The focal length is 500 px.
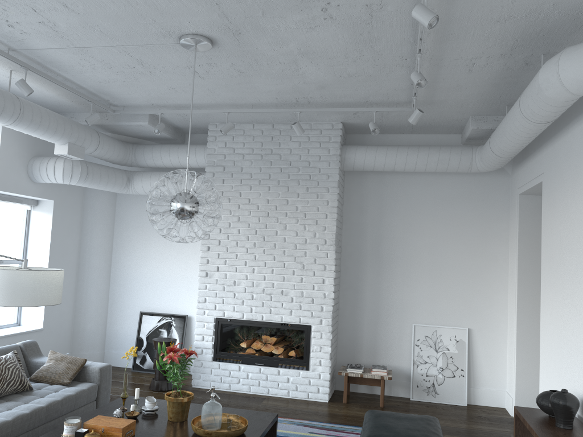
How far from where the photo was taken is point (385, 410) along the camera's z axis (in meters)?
5.50

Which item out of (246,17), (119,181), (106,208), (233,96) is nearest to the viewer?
(246,17)

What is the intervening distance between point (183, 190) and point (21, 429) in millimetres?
2063

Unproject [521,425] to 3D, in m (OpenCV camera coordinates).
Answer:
(1.65, 1.49, 3.62)

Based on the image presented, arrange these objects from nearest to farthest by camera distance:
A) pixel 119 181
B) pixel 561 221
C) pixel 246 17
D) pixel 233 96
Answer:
pixel 246 17, pixel 561 221, pixel 233 96, pixel 119 181

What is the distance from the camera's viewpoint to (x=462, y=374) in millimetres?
5900

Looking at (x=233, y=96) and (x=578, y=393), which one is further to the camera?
(x=233, y=96)

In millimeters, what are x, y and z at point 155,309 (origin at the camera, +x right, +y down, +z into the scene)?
(-1839, 1230, 6839)

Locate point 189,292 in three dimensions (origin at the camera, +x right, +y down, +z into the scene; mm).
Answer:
(-1368, 995, 6761)

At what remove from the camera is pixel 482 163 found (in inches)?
220

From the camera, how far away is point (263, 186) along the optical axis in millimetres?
6053

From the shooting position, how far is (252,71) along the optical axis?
4.46 metres

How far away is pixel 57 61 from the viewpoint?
4.45 meters

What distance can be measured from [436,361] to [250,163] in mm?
3237

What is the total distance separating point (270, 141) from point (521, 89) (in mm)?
2812

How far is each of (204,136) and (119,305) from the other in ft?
8.52

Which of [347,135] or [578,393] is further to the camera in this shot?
[347,135]

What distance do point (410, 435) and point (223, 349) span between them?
3.08 metres

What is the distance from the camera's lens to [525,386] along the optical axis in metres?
5.46

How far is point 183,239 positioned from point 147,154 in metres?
3.22

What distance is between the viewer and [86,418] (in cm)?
356

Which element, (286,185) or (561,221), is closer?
(561,221)

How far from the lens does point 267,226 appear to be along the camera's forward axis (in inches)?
236
